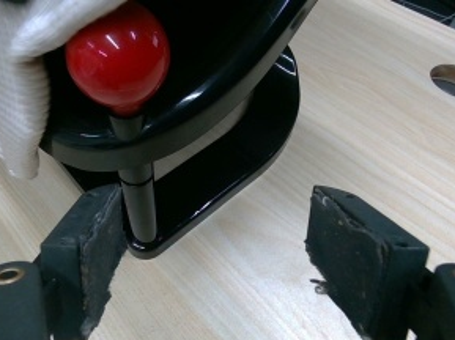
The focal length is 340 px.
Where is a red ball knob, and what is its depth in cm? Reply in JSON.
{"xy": [117, 51], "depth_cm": 10.1}
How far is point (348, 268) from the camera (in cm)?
8.2
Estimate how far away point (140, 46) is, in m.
0.103
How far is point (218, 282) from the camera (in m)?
0.208
